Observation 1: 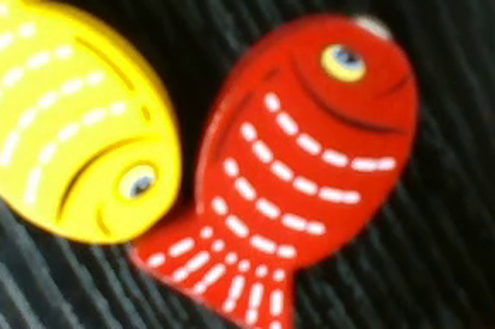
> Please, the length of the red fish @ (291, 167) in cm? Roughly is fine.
4
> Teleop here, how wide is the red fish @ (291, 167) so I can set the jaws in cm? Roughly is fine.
2
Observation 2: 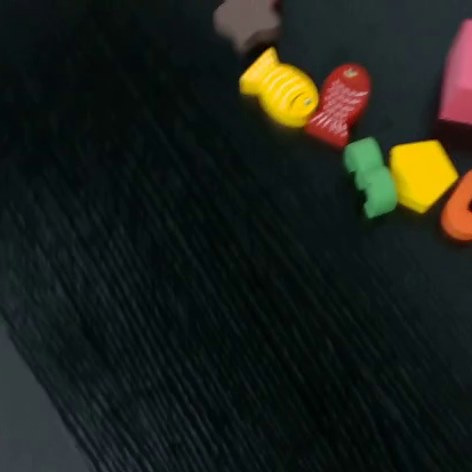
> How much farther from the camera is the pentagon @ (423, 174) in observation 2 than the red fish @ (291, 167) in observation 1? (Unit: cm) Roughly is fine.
22
